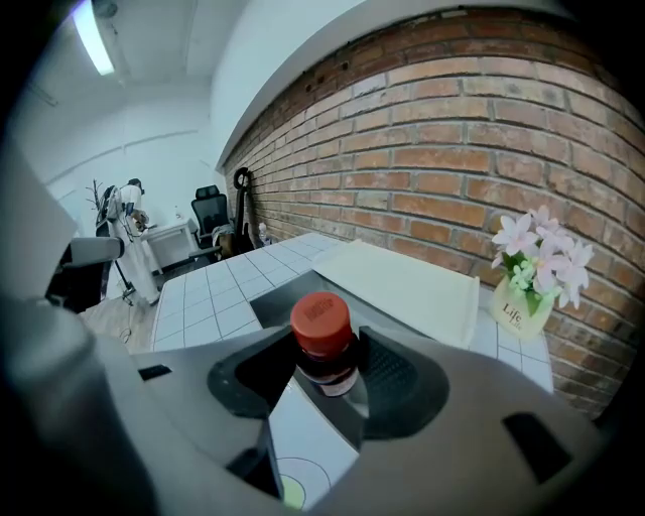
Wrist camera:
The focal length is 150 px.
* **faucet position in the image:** not visible
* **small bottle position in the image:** column 326, row 347
